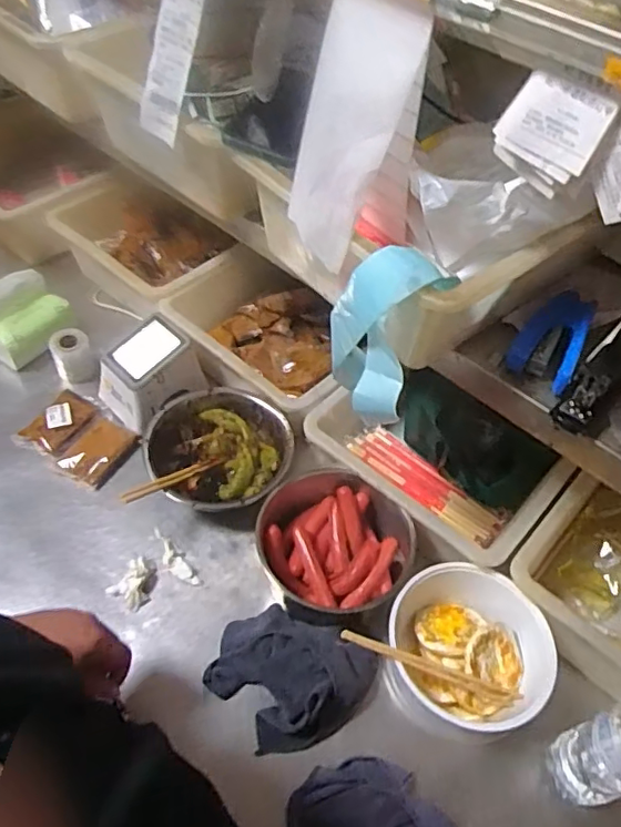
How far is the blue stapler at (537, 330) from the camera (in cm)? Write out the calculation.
Opposite edges: (565, 291), (521, 373)
True size ≈ 8.6 cm
Size in pixels = √((565 − 521)² + (373 − 291)²) = 93 px
Focal length ≈ 630 px
Depth = focal length × true size ÷ size in pixels = 630 × 8.6 ÷ 93 = 58.3 cm
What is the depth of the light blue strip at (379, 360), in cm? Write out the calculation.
Opposite edges: (422, 253), (354, 411)
True size ≈ 14.4 cm
Size in pixels = √((422 − 354)² + (411 − 253)²) = 172 px
Depth = focal length × true size ÷ size in pixels = 630 × 14.4 ÷ 172 = 52.7 cm
